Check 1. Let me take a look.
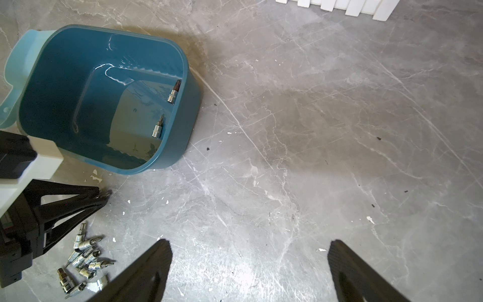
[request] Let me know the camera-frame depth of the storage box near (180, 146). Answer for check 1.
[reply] 23.4 cm.
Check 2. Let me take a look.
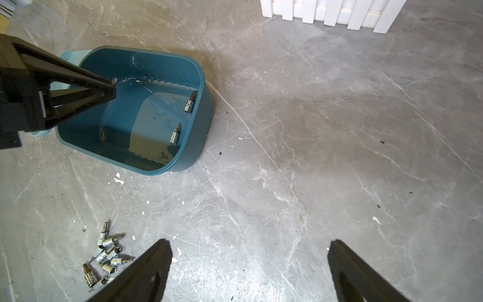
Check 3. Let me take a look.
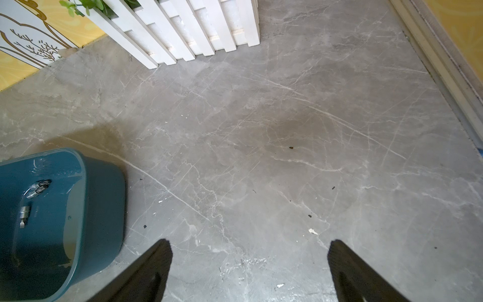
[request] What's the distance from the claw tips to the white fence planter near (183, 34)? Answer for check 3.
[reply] 27.8 cm.
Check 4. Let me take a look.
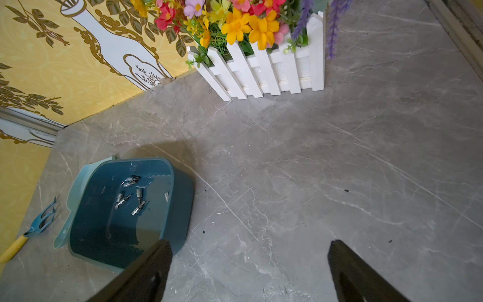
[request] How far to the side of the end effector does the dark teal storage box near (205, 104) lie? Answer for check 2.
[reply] Left by 6.0 cm.
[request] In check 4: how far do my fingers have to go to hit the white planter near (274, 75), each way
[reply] Right by 4.3 cm, up by 6.7 cm and forward by 24.4 cm.
